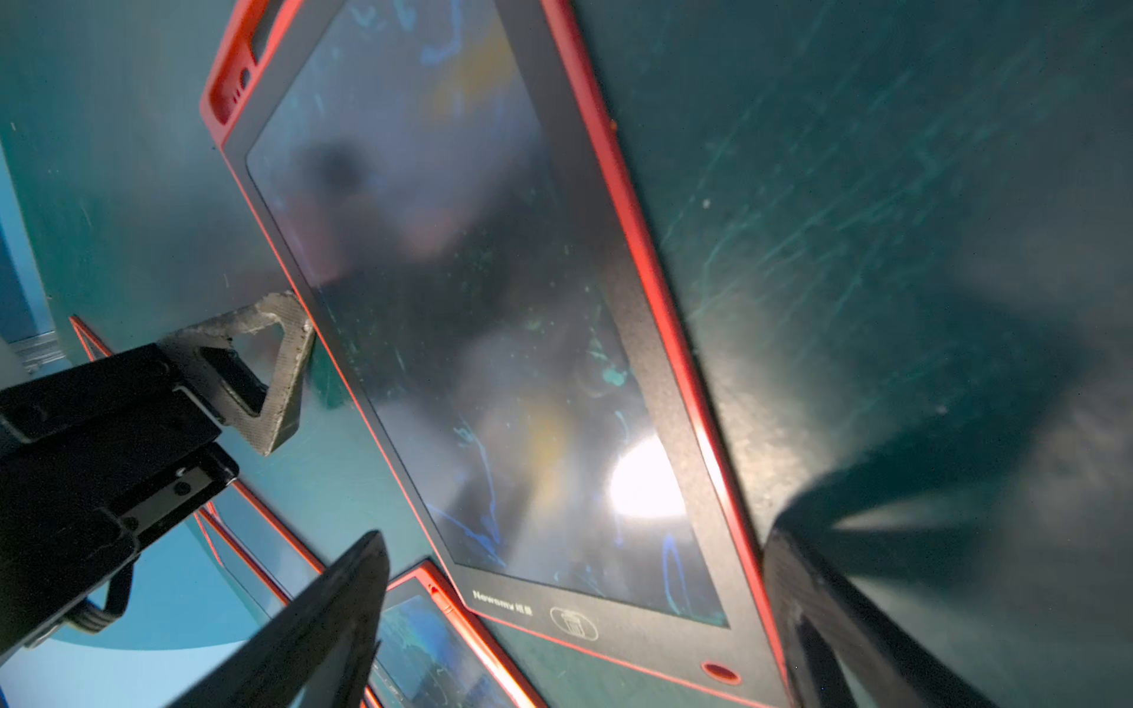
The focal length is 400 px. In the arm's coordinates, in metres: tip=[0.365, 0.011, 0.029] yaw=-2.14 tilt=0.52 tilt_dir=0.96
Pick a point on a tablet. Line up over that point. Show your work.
Tablet: at (411, 126)
Where the gripper would land: (621, 501)
Offset right in the picture ≈ -0.062 m
Offset up in the picture ≈ 0.088 m
Picture right, in the arm's axes = (cos(yaw), sin(yaw)) = (cos(-2.14), sin(-2.14)) = (-0.539, -0.842)
Picture up, in the arm's axes = (-sin(yaw), cos(yaw)) = (0.842, -0.539)
Move = offset right * picture right + offset up * picture up = -0.062 * (-0.539, -0.842) + 0.088 * (0.842, -0.539) = (0.108, 0.005) m
Goal = tip + move = (0.365, 0.011) + (0.108, 0.005) = (0.473, 0.016) m
Distance to move = sqrt(0.108^2 + 0.005^2) = 0.108 m
Lined up to begin with (within 0.02 m)? 0.108 >= 0.02, so no
